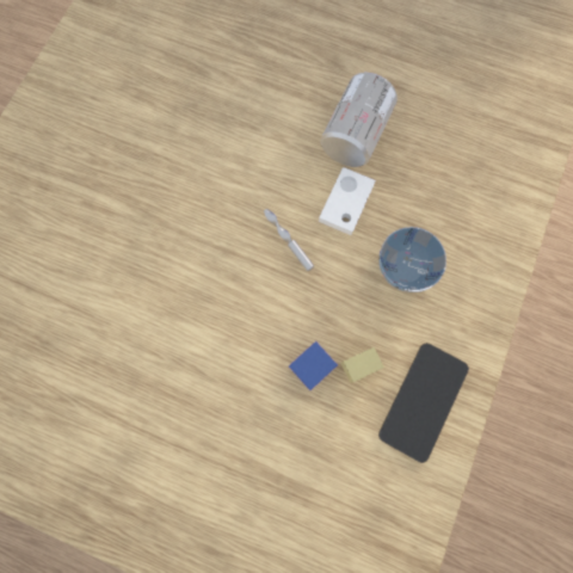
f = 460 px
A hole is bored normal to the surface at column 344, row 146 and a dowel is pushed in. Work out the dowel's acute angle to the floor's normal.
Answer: About 89 deg.
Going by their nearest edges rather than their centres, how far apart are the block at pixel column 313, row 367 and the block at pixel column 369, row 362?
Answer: About 7 mm.
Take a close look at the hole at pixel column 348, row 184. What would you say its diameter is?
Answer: About 25 mm.
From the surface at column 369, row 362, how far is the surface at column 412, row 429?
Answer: About 104 mm.
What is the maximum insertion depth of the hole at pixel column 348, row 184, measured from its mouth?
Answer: About 10 mm.
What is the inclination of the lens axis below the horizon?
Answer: About 77 deg.
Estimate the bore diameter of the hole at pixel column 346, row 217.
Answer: About 14 mm.
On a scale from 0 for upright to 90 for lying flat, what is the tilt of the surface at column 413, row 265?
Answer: About 90 deg.
